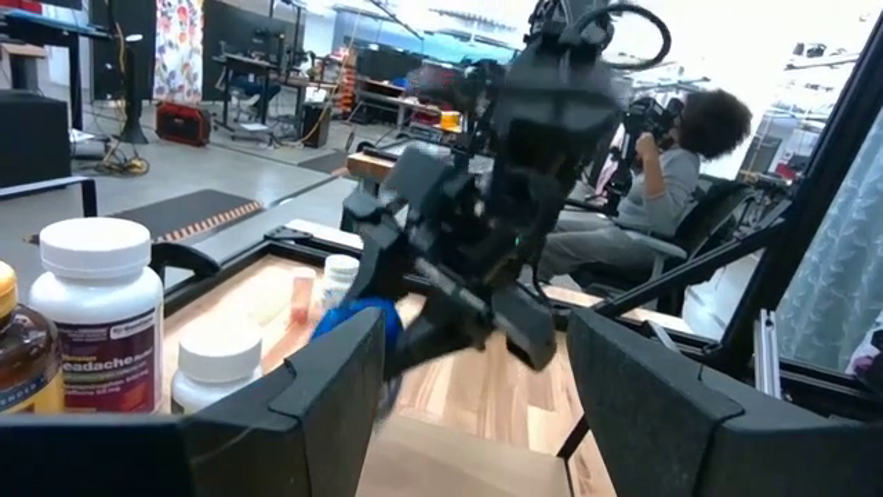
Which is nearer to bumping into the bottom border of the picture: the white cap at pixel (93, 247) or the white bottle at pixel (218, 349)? the white bottle
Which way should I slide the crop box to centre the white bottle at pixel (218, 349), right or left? left
